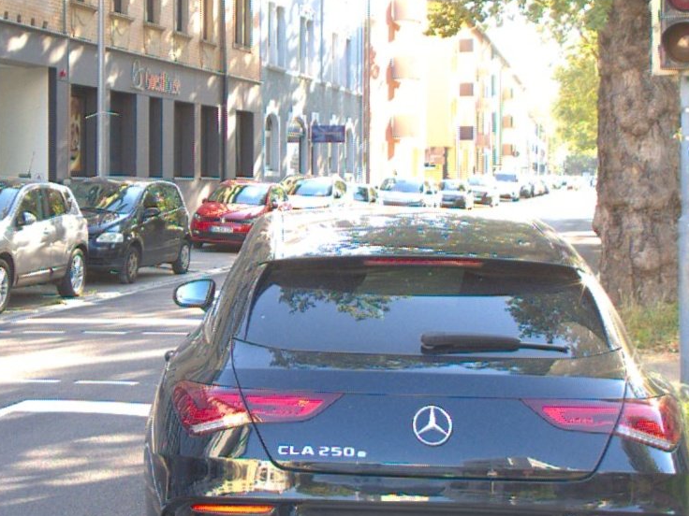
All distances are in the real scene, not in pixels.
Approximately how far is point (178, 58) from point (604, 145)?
2472 cm

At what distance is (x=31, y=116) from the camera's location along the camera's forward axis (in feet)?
103

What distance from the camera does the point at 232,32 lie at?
149ft

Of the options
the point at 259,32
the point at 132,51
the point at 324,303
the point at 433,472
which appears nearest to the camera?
the point at 433,472

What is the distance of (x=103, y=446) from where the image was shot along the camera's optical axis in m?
8.95

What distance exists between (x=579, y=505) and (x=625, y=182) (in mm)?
12791

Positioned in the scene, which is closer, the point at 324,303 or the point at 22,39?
the point at 324,303

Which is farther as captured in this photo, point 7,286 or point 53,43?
point 53,43

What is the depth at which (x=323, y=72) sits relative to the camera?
2317 inches

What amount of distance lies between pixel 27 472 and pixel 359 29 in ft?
195

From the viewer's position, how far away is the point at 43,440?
9.01m

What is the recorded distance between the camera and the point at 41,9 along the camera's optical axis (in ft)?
100

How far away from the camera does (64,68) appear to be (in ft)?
104

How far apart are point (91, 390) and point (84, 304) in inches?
343

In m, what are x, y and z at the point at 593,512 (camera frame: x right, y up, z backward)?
(0.69, -0.68, -4.40)

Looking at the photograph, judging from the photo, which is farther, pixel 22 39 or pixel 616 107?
pixel 22 39

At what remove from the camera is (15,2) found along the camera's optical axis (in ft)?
96.3

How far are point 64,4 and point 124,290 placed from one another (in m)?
11.6

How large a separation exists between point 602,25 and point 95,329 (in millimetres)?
6077

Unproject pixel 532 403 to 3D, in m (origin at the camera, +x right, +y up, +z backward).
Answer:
(0.53, -0.40, -4.48)

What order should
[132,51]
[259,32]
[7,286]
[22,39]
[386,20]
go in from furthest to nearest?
1. [386,20]
2. [259,32]
3. [132,51]
4. [22,39]
5. [7,286]

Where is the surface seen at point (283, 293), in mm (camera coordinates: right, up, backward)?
(-197, -108, -4839)

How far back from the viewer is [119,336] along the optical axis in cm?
1561
